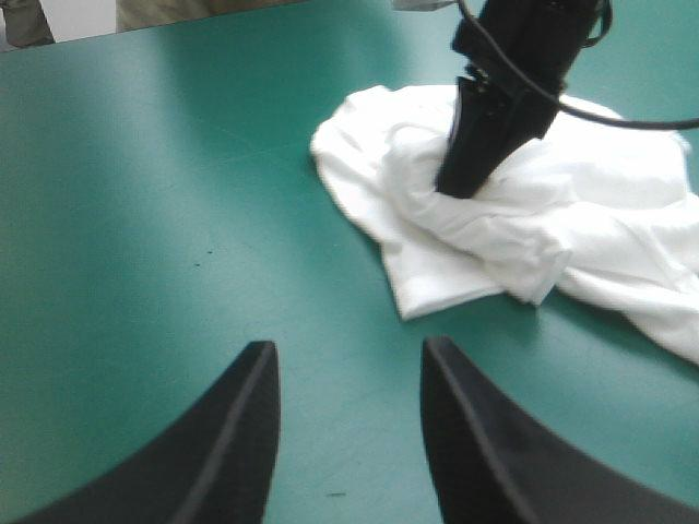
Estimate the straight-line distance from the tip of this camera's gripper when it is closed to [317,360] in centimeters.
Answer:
19.1

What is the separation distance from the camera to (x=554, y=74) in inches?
12.39

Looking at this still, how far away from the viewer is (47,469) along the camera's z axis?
26.7 cm

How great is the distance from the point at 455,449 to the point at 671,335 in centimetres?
27.4

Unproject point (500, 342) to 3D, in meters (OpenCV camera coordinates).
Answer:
(0.089, 0.062, 0.312)

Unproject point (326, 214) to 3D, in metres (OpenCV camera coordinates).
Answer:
(-0.014, -0.015, 0.399)

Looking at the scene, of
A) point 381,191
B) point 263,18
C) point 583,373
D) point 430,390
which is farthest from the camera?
point 263,18

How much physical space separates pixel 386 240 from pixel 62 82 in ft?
1.365

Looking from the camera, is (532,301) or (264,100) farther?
(264,100)

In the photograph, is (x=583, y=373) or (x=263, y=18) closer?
(x=583, y=373)

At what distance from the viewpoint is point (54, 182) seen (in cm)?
44.3

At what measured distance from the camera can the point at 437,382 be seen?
0.100m

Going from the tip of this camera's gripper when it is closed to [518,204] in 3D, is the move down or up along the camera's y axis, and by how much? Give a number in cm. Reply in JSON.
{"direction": "up", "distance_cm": 5.2}

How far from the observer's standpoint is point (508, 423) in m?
0.082

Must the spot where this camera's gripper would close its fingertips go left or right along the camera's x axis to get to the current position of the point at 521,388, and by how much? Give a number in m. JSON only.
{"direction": "right", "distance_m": 0.092}

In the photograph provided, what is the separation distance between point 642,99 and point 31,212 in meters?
0.530

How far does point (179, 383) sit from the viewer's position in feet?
0.981

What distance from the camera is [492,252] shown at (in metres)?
0.350

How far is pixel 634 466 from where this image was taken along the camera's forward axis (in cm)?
25.7

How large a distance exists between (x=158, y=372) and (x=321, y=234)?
0.141 metres

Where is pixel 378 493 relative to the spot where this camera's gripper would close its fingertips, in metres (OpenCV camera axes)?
(0.014, 0.089, 0.132)

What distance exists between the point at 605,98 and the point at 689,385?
305 mm

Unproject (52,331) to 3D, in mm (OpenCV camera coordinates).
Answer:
(-176, 58, 329)

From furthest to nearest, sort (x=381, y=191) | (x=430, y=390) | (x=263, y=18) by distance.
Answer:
(x=263, y=18) → (x=381, y=191) → (x=430, y=390)

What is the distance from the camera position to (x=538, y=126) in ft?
1.086

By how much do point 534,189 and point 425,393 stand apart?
0.279 meters

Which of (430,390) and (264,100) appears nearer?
(430,390)
